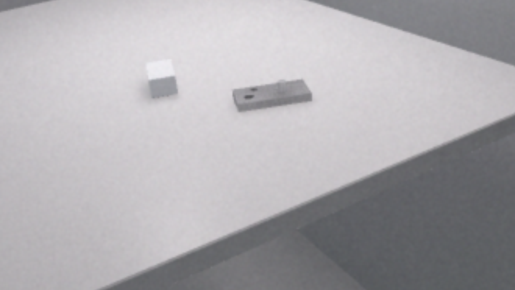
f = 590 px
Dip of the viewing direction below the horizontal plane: 29 degrees
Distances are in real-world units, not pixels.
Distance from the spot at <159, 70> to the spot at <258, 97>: 17.2cm
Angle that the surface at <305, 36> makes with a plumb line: 90 degrees
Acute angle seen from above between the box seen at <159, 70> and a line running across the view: 77 degrees
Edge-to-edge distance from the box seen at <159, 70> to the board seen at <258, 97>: 8.8cm
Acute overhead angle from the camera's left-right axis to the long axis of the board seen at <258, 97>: 10 degrees
